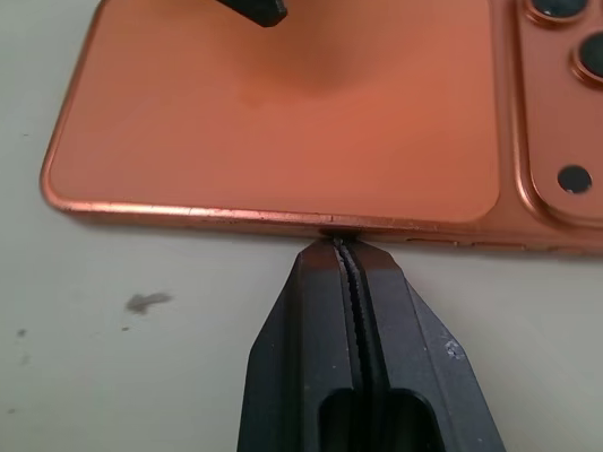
Who is nearer to the camera, the spot at column 358, row 281 or the spot at column 88, row 338?

spot at column 358, row 281

camera to the spot at column 197, row 269 distance pls
In meters, please. Number only.

0.103

Tell me the distance from the camera to the spot at column 237, row 207. In meters, please. Number only.

0.095

What's the depth to the spot at column 345, row 97? In meters, please. Number only.

0.101

From the camera, how far is the spot at column 476, row 139? In meters, please. Number only.

0.095

how far away is the spot at column 528, row 286 from the camera in this shot
In meters, please. Number only.

0.094

